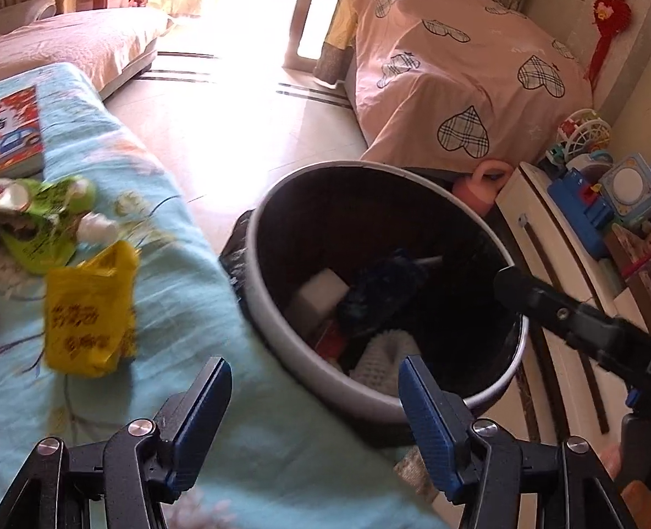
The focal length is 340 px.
**Give me the range from the camera to the blue tissue wrapper @ (389, 288). Measure in metres. Just the number.**
0.302

**Compute the depth of the white sponge block @ (323, 291) in camera coordinates. Measure in metres. Just the number.**
0.300

**How do the black trash bin @ (268, 310) and point (88, 179) compare, which is closer to the camera?**
black trash bin @ (268, 310)

**How far into the scene is the yellow packet @ (89, 319), counting from the camera in metres? Just the number.**
0.122

**Say the depth of point (403, 164). Measure in metres. Just the number.**
1.093

**I need to know which is nearer the camera, point (382, 43) or point (89, 262).**
point (89, 262)

